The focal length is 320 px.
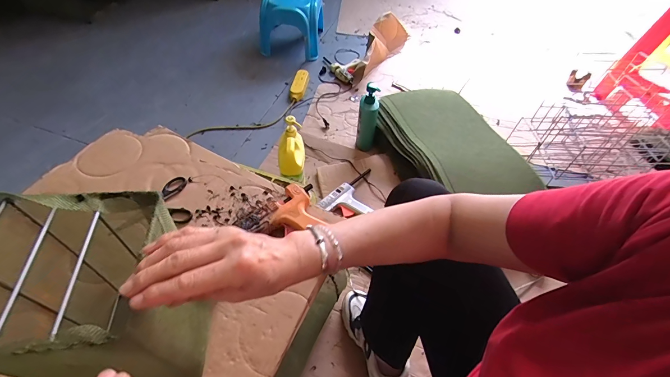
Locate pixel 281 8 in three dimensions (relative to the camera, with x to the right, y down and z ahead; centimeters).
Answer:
(-23.0, -77.9, 137.2)

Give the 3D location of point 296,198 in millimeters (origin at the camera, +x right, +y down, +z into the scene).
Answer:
(-71, 18, 578)

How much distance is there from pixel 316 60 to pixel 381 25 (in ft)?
1.127

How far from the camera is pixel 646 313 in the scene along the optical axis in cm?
20.4

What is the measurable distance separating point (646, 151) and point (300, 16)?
1.375m

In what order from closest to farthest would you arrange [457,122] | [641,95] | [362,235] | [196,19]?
[362,235], [457,122], [641,95], [196,19]

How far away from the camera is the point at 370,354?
2.248 feet

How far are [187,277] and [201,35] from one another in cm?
174.0

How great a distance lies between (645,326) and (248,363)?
17.12 inches

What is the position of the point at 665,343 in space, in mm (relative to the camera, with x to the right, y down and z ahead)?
(200, 94, 192)

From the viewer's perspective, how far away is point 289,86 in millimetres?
1413

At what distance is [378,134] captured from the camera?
111.2 cm

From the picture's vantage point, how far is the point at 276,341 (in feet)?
1.536

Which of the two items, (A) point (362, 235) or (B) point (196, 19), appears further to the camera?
(B) point (196, 19)

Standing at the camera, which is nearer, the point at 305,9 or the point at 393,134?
the point at 393,134

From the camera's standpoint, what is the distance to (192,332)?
0.386m

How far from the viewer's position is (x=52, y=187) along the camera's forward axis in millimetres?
593

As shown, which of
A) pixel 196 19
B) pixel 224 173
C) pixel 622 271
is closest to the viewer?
pixel 622 271

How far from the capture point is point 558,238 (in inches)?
10.40

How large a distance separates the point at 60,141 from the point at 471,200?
1.369 metres

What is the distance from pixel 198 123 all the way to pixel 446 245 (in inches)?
45.52

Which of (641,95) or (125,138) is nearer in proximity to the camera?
(125,138)

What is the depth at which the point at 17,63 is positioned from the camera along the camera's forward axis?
133.6 cm
